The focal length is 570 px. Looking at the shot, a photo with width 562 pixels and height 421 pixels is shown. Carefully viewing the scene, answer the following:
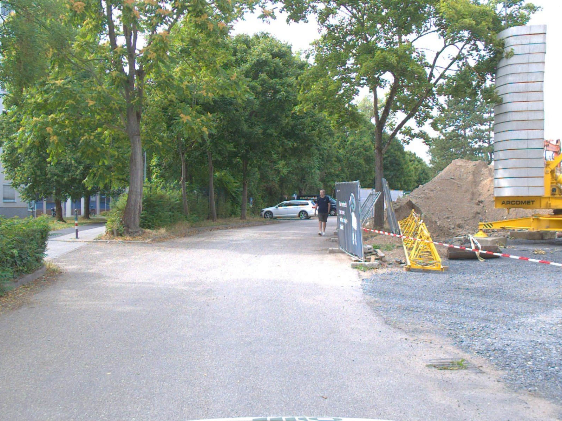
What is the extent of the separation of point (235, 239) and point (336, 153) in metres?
48.5

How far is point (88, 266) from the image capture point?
13.1 metres

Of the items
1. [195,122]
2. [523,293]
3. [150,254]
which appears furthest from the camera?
[195,122]

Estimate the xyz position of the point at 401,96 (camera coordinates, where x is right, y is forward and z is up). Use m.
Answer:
(4.80, 22.67, 4.34)

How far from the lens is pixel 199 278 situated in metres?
11.1

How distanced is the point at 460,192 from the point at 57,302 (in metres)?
27.1

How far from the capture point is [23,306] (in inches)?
310

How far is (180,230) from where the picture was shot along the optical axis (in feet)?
77.1

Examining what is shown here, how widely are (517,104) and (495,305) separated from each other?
10658 mm

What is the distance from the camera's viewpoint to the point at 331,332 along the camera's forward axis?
693 cm

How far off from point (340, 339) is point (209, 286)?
4294mm

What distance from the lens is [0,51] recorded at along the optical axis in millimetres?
9433

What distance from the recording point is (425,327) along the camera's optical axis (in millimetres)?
7335

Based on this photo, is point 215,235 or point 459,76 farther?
point 215,235

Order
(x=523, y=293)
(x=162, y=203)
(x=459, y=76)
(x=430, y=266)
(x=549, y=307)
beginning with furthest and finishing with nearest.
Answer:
1. (x=162, y=203)
2. (x=459, y=76)
3. (x=430, y=266)
4. (x=523, y=293)
5. (x=549, y=307)

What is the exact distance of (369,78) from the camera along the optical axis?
20605 millimetres

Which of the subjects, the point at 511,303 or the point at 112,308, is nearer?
the point at 112,308

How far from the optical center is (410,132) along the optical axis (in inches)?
999

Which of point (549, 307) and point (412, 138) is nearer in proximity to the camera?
point (549, 307)

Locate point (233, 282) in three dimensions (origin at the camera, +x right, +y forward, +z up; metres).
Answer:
(-0.90, 10.66, -1.30)

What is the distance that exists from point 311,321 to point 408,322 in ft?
4.29

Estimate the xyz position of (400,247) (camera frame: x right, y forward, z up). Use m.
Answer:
(3.69, 17.68, -1.10)

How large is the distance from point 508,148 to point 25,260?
14.4 meters
